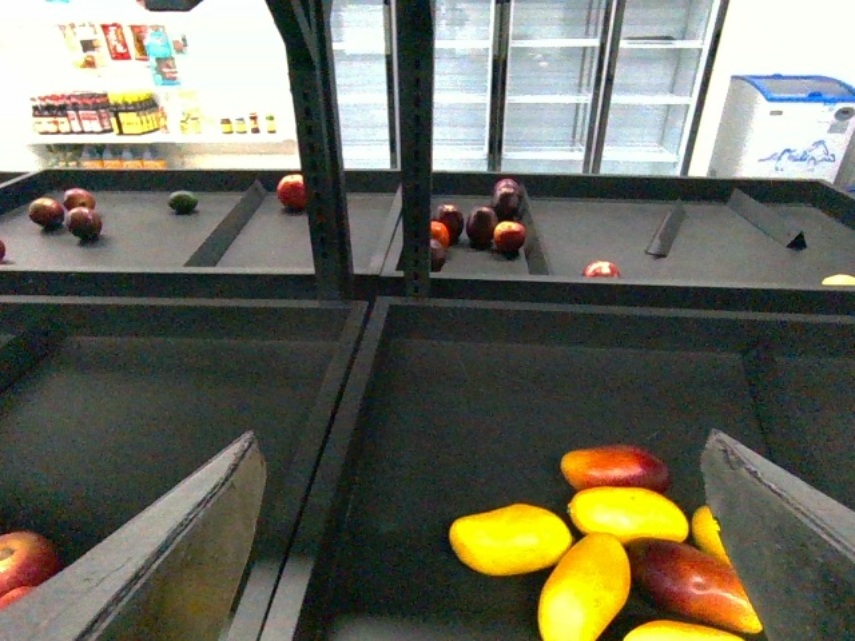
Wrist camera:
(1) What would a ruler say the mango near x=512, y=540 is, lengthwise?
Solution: approximately 4.5 in
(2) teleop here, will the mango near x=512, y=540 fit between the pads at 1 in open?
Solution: no
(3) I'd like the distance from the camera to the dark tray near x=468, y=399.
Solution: approximately 30.3 in
